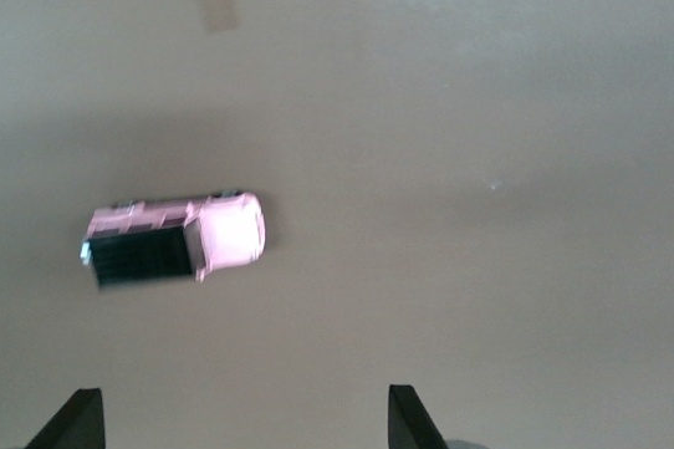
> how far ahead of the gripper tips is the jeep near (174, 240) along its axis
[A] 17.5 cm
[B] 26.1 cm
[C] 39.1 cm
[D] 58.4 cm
[A] 17.5 cm
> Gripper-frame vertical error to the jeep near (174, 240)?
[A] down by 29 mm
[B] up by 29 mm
[B] up by 29 mm
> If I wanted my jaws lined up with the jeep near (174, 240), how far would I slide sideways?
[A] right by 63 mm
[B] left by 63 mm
[B] left by 63 mm
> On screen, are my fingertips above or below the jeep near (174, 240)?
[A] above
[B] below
[B] below
